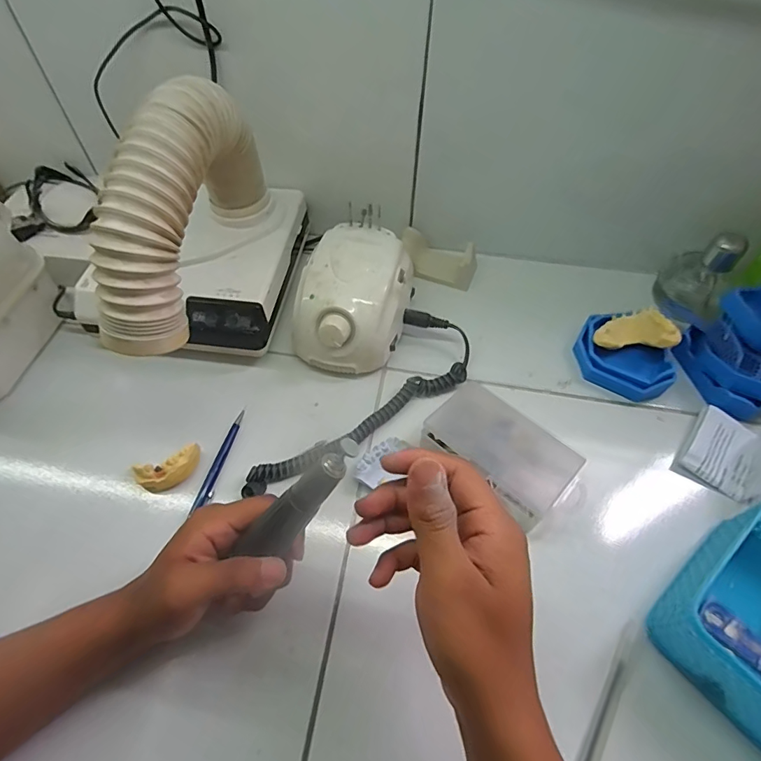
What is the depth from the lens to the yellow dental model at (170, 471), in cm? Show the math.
Edges: (134, 479), (200, 454)
Physical size across the view ≈ 6.1 cm
Size in pixels = sqrt((200 - 134)^2 + (479 - 454)^2) = 71 px
Focal length ≈ 450 px
Distance from the camera = focal length * physical size / size in pixels = 450 * 6.1 / 71 = 38.7 cm
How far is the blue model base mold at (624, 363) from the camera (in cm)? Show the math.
Edges: (583, 324), (666, 391)
Physical size across the view ≈ 10.3 cm
Size in pixels = sqrt((666 - 583)^2 + (391 - 324)^2) = 107 px
Distance from the camera = focal length * physical size / size in pixels = 450 * 10.3 / 107 = 43.3 cm
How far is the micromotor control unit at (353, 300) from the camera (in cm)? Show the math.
Edges: (363, 209), (363, 374)
Physical size across the view ≈ 16.7 cm
Size in pixels = 374 - 209 = 165 px
Distance from the camera = focal length * physical size / size in pixels = 450 * 16.7 / 165 = 45.5 cm
